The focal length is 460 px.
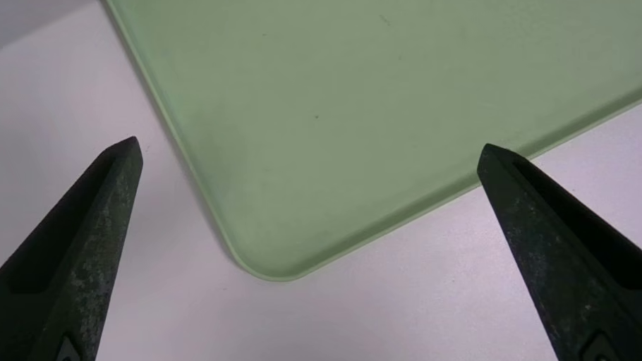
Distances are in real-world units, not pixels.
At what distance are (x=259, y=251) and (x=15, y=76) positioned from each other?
20.1 centimetres

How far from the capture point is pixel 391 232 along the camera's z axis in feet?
1.001

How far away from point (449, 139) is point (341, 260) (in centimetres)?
10.6

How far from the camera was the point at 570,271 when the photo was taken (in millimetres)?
90

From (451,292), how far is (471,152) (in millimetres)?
93

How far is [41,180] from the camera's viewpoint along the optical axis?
0.283 metres

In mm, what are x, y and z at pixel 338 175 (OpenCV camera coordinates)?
(11, -4, 300)

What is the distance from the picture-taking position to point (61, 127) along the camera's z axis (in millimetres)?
285

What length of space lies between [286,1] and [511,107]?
164 mm

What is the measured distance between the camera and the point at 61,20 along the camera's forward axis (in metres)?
0.287

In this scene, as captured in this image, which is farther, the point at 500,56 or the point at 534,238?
the point at 500,56

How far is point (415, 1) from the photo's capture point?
30.8 cm

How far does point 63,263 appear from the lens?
75 millimetres

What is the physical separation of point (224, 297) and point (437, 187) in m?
0.156

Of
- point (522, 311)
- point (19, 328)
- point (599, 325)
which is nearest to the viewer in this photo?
point (19, 328)

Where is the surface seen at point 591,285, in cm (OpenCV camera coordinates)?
(4.7, 1.8, 8.4)

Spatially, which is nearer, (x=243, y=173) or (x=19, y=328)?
(x=19, y=328)

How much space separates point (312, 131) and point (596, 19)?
205 millimetres

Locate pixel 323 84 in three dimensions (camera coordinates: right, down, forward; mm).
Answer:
(1, -63, 301)

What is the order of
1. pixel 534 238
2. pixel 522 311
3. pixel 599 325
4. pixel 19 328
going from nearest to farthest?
pixel 19 328
pixel 599 325
pixel 534 238
pixel 522 311

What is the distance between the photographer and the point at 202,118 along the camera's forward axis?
29.2 centimetres

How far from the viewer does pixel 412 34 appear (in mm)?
307

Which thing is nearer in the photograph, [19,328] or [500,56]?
[19,328]
